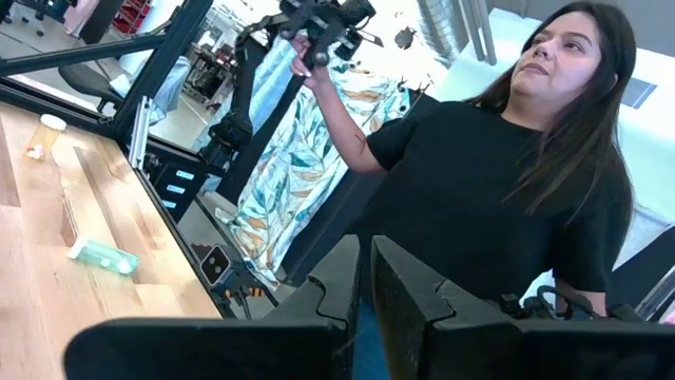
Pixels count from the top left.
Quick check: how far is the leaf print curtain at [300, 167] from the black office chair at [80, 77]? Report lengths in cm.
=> 148.1
